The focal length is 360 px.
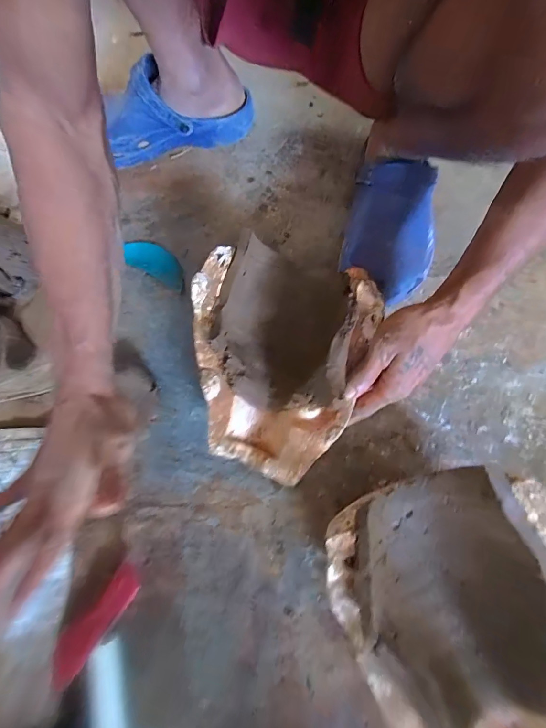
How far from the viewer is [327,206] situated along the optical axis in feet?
1.675

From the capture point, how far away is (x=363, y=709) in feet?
1.127

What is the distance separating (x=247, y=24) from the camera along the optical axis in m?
0.375

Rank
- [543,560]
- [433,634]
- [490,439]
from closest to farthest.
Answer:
[543,560]
[433,634]
[490,439]

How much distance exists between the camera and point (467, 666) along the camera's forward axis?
1.009ft

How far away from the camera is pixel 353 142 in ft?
1.782

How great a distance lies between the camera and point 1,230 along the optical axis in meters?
0.430

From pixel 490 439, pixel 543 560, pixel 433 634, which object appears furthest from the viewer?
pixel 490 439

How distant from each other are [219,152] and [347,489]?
513mm

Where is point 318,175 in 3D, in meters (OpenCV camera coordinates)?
(0.068, -0.284, 0.529)

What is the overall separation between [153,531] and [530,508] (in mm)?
360

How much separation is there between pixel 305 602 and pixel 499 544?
0.633 ft

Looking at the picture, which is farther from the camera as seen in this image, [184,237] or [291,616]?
[184,237]

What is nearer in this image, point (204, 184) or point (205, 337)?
point (205, 337)

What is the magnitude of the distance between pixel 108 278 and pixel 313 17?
32.7 cm

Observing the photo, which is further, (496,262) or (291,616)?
(291,616)

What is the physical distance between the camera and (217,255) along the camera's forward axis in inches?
15.35

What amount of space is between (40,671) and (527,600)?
446 millimetres

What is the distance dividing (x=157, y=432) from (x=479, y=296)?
14.36 inches

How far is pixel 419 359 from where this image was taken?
12.91 inches

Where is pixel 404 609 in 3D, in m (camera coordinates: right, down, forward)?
(0.111, 0.207, 0.309)

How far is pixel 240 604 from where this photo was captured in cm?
37.6

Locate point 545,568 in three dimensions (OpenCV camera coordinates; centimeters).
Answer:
(21.2, 15.9, 28.1)
